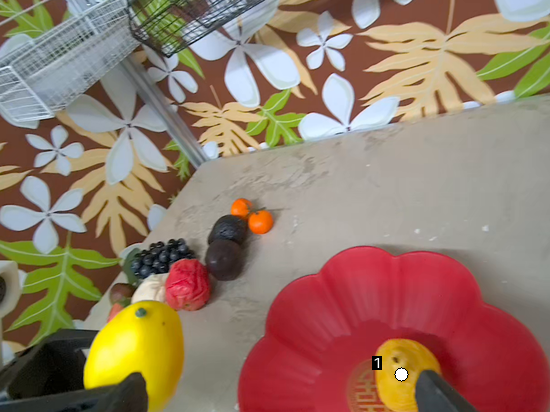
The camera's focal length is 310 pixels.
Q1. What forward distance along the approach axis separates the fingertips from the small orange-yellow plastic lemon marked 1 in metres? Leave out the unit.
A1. 0.101

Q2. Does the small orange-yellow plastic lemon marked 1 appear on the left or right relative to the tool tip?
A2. right

